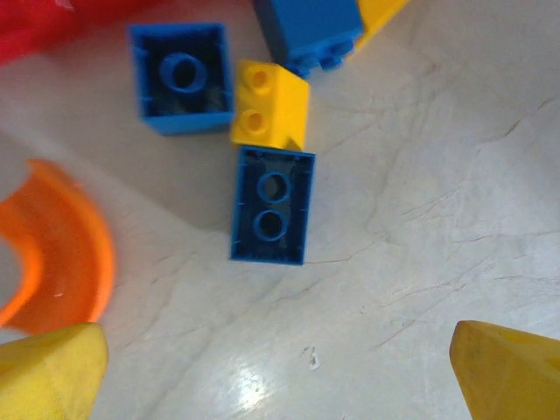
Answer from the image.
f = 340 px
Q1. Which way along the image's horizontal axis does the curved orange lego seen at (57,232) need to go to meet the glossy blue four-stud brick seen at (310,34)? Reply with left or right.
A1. right

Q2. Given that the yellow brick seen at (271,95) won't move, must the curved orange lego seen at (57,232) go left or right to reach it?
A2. right

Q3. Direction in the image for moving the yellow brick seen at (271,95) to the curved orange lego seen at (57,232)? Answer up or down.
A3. down

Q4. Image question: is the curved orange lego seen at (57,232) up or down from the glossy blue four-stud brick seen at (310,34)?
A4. down

